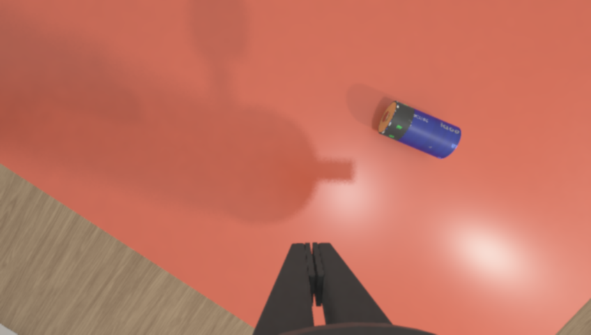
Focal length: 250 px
Is pixel column 535, row 222 on the gripper's right or left side? Answer in JSON. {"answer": "right"}
What direction, left or right, puts the gripper in line with the battery near column 419, row 130? Answer in JSON. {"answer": "right"}
What's the forward offset of the battery near column 419, row 130 from the fingertips along the tool axis? (Unit: centimeters) Roughly is fine. Answer in JSON. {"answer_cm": 8}
Do you know how far the fingertips are from pixel column 117, row 217? (Unit: centimeters) Roughly is fine. Answer in JSON. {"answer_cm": 19}
Would the hand remain short of pixel column 182, row 195 following a 13cm forward move along its axis? Answer in JSON. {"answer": false}
